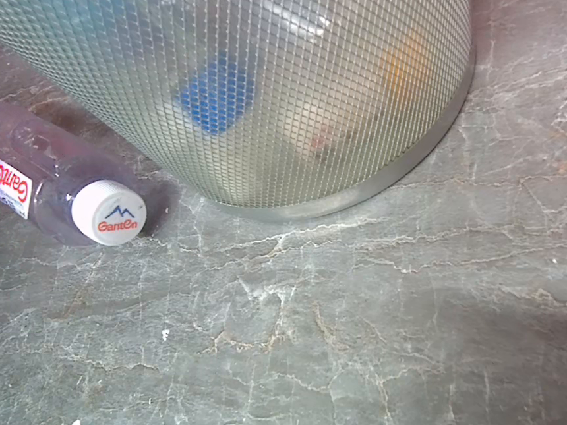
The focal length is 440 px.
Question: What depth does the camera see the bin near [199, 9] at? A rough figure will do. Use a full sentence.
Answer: The distance from the camera to the bin near [199, 9] is 16 cm.

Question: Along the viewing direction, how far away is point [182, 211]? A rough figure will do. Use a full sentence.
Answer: The distance between the camera and point [182, 211] comes out to 31 cm.

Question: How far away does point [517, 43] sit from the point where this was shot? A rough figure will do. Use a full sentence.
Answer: From where the picture was taken, point [517, 43] is about 25 cm away.

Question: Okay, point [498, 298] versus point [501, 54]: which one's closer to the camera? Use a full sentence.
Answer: Between point [498, 298] and point [501, 54], the one more in the foreground is point [498, 298].

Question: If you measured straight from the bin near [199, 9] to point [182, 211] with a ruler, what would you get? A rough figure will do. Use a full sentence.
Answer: A string stretched from the bin near [199, 9] to point [182, 211] would measure 16 cm.

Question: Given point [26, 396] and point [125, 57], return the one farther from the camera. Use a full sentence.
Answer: Looking at point [26, 396] and point [125, 57], the one further back is point [26, 396].

